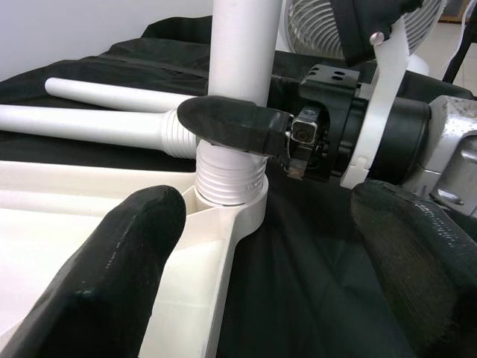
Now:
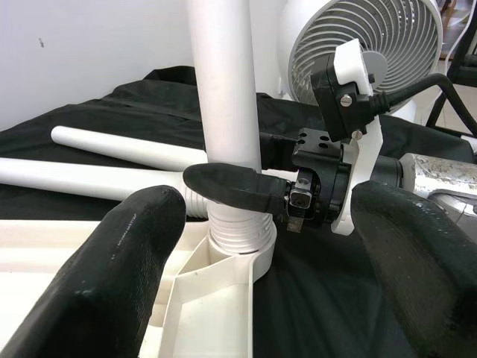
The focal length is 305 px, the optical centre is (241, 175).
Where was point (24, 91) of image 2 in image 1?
[16, 42]
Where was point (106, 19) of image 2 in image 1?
out of view
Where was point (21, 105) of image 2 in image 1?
[14, 57]
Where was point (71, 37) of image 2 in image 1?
out of view
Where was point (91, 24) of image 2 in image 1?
out of view
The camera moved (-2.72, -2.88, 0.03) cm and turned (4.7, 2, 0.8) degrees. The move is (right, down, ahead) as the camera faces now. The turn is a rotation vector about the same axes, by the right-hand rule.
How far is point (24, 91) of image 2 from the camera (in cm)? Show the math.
Same point in image 1: (16, 42)
Lens distortion: small
With the camera's turn undone = (16, 42) rotated by (-4.7, -2, -0.8) degrees = (5, 71)
Shift in y = 71 − 91 = -20 px
Pixels from centre = 71 − 175 = -104 px
Depth = (focal length × move down − pixels from centre × move ahead) / shift = (305 × (-2.88) − (-104) × 0.03) / (-20) = (-878.4 − (-3.12)) / (-20) = -875.28 / (-20) = 43.8 cm
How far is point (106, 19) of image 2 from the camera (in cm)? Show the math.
Same point in image 1: out of view, so can't triangulate
Depth by eye ≈ 53.0 cm
